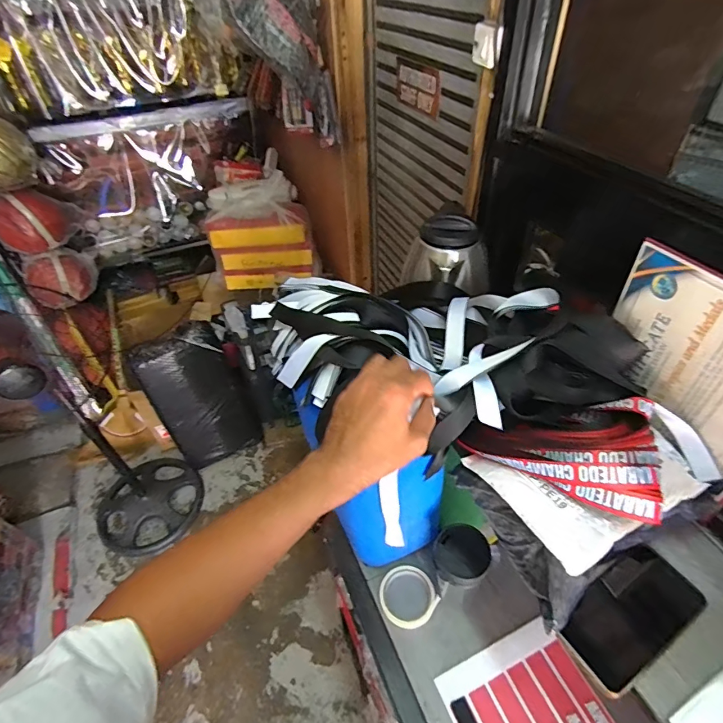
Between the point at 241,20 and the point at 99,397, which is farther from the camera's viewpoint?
the point at 99,397

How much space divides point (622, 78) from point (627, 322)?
7.855 ft

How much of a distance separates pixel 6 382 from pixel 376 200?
1.106 metres

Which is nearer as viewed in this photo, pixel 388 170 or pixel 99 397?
pixel 388 170

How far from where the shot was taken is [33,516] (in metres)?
1.723

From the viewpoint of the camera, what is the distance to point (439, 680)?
66.7 centimetres

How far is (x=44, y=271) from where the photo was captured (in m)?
1.698

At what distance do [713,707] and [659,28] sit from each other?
104.53 inches

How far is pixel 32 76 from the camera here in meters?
1.545

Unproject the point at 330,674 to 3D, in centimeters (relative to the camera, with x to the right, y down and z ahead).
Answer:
(-9.6, 97.8, 133.7)

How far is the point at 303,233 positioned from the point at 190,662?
1452 millimetres

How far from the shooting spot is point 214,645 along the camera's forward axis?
1410 millimetres

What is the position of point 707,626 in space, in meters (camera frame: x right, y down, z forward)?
(0.367, 0.281, 0.454)

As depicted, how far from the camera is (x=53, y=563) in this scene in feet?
5.450

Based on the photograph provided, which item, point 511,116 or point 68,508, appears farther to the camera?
point 68,508

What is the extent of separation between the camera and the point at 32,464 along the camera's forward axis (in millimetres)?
1940

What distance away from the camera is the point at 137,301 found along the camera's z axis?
84.93 inches

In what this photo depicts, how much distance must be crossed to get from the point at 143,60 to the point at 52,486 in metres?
1.730

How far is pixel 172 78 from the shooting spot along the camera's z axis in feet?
5.437

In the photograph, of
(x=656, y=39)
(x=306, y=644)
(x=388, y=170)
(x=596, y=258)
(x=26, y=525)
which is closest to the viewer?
(x=596, y=258)

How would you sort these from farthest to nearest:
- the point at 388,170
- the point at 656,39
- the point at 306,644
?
the point at 656,39 > the point at 306,644 > the point at 388,170

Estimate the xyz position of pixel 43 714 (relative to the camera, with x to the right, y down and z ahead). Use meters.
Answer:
(-0.191, 0.211, 0.256)

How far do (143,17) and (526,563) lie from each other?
6.535ft
